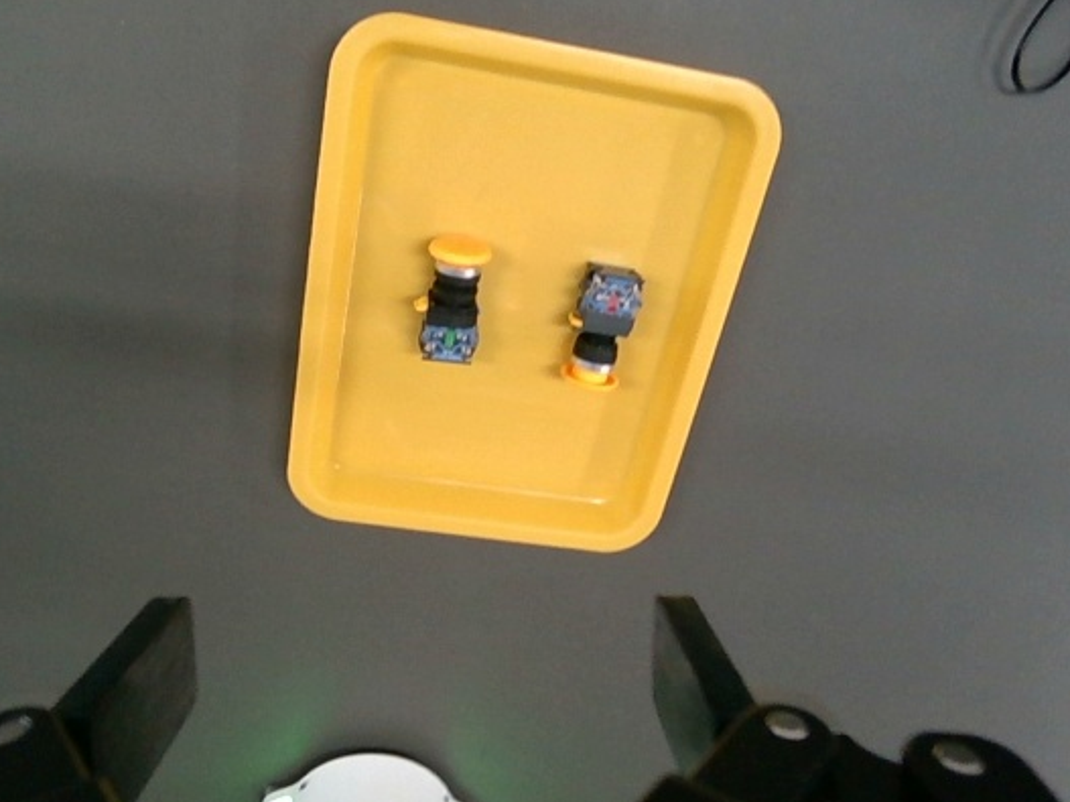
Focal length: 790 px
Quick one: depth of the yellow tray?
It's about 48.8 centimeters away.
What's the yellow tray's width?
Approximately 26.5 centimeters.
